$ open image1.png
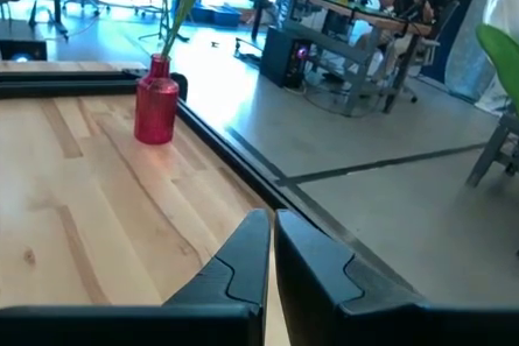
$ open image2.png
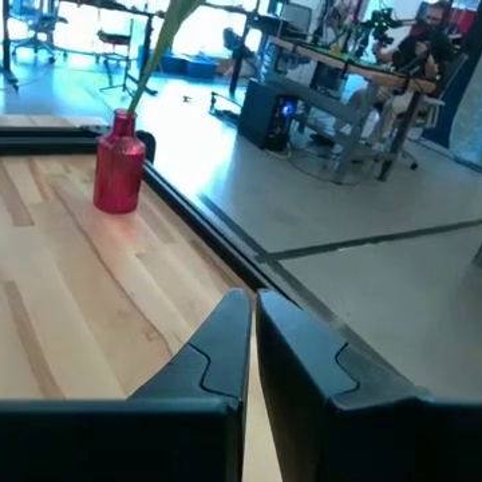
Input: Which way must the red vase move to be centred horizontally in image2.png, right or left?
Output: Right
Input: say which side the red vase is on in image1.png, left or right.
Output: Left
